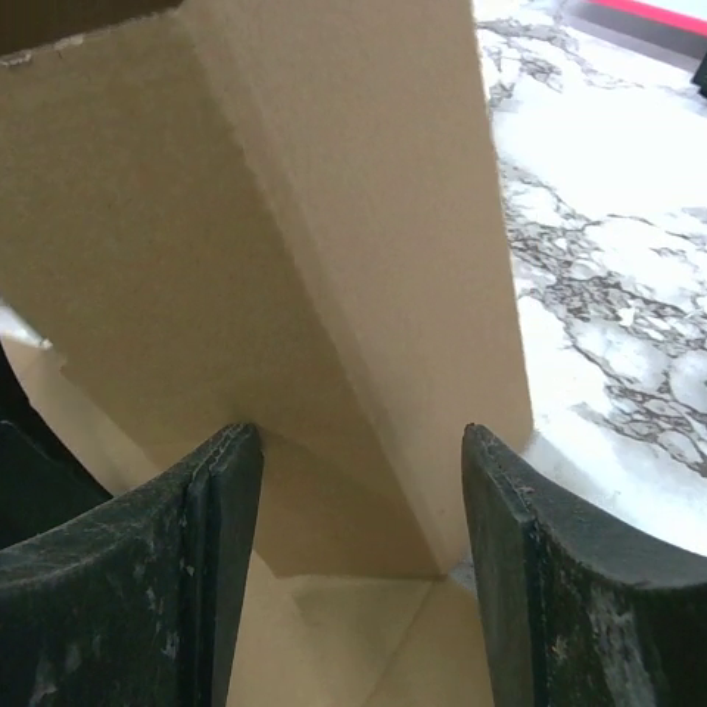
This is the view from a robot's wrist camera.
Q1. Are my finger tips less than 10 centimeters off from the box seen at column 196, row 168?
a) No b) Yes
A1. b

